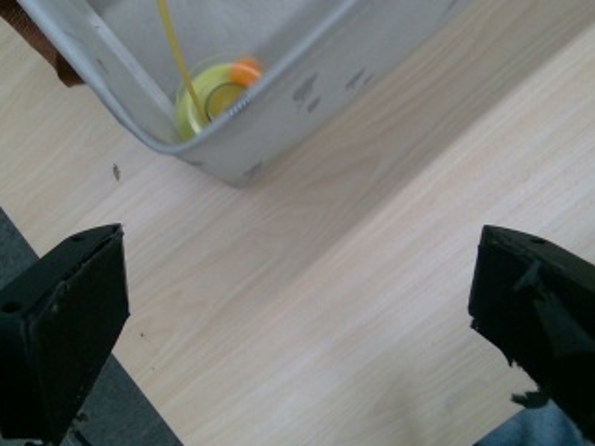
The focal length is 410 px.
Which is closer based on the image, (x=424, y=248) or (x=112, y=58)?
(x=112, y=58)

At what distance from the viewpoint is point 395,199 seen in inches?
13.88

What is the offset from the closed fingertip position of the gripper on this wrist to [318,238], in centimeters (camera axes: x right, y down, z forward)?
(1.8, 0.6, 24.0)

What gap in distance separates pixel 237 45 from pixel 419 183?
0.198 metres

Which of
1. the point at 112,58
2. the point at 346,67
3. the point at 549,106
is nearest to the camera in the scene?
the point at 346,67

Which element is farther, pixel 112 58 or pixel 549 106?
pixel 549 106

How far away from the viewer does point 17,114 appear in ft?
1.186

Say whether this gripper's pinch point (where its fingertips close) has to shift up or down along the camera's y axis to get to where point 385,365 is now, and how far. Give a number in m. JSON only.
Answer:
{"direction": "down", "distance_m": 0.115}

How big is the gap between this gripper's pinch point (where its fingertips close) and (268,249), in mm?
244

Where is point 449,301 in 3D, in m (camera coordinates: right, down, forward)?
(0.127, 0.067, 0.352)

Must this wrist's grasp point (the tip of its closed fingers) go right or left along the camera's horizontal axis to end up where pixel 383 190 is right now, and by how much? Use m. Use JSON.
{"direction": "right", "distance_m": 0.073}

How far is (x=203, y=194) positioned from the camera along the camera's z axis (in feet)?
1.171

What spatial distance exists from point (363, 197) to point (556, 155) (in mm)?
160

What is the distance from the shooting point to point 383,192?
1.157 ft

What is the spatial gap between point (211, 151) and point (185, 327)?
0.720ft

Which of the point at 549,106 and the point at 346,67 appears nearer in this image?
the point at 346,67

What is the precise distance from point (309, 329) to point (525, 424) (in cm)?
21.6

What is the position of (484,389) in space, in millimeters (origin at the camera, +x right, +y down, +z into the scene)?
(156, 140, 352)

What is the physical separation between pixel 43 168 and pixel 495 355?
17.20 inches

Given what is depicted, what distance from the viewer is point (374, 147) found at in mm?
353

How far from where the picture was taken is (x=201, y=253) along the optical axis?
0.357 m

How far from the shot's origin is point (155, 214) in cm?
35.8

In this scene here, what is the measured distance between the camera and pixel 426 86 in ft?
1.153

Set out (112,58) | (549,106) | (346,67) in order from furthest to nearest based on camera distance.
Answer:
(549,106) → (112,58) → (346,67)

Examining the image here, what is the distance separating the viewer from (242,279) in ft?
1.169

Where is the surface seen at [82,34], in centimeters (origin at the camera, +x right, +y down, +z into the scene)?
(-12.8, -11.3, 22.9)

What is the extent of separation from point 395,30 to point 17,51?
1.145 feet
